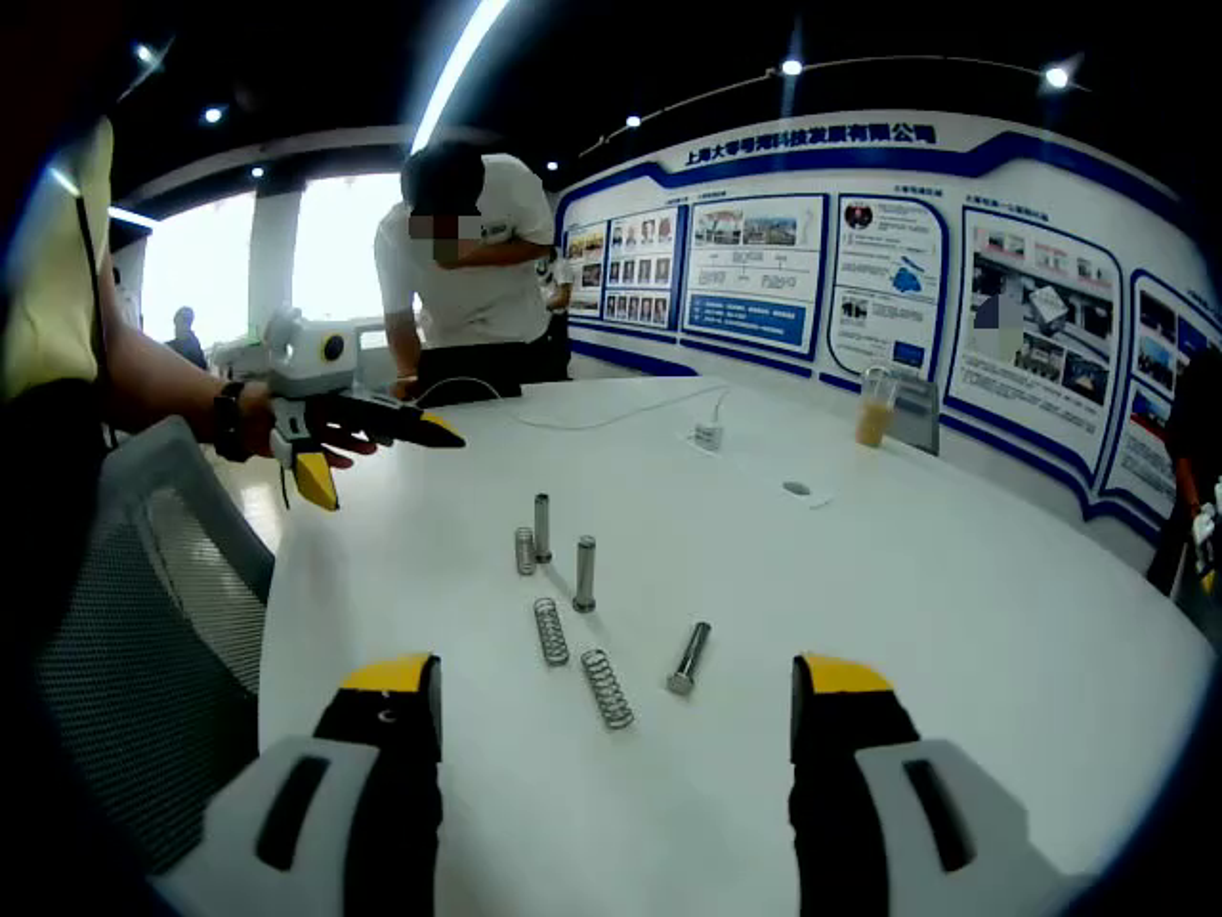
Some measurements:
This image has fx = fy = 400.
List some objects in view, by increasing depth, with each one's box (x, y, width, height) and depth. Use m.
metal spring: [580, 650, 54, 80]; 0.198 m
metal bolt: [666, 621, 44, 74]; 0.212 m
metal spring: [533, 598, 36, 69]; 0.236 m
metal bolt: [573, 535, 23, 78]; 0.275 m
metal spring: [516, 527, 21, 48]; 0.338 m
white power adapter: [691, 390, 38, 63]; 0.608 m
plastic drink cup: [855, 365, 44, 82]; 0.708 m
gray mesh chair: [888, 376, 51, 79]; 1.513 m

